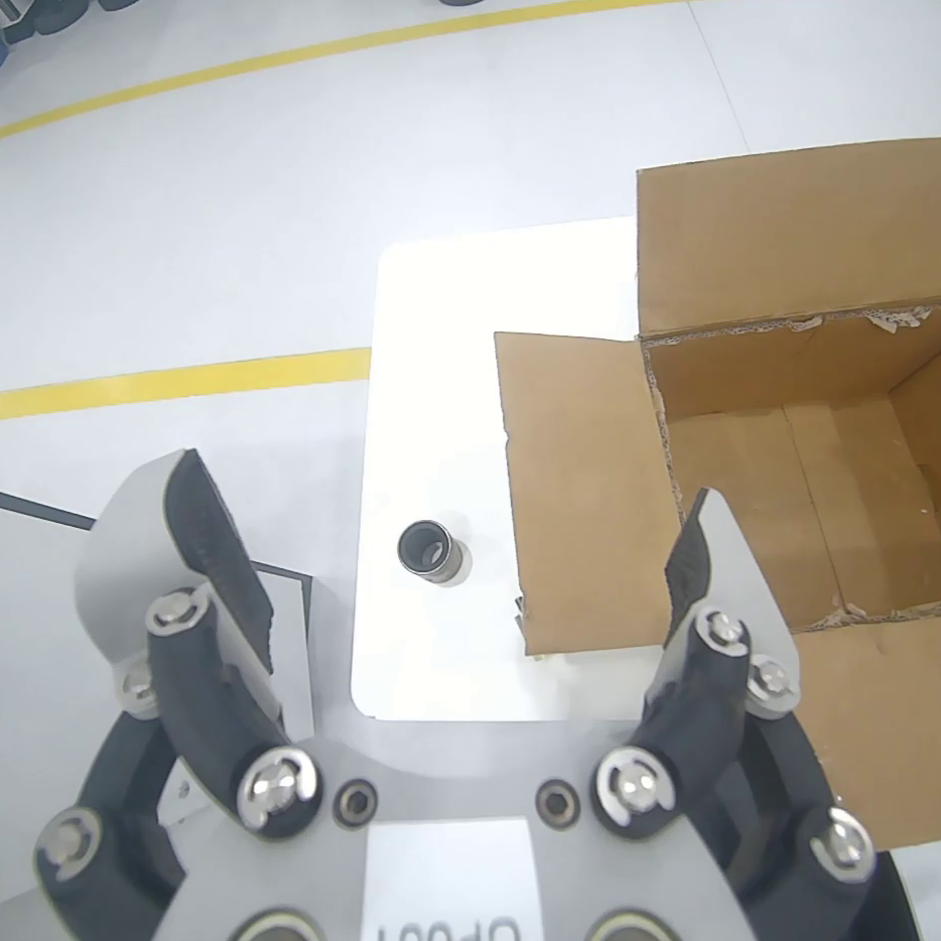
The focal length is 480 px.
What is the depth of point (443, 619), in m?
0.490
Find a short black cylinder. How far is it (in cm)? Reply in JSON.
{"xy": [433, 551], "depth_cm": 44.4}
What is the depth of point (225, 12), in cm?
205.4
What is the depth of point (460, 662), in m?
0.474
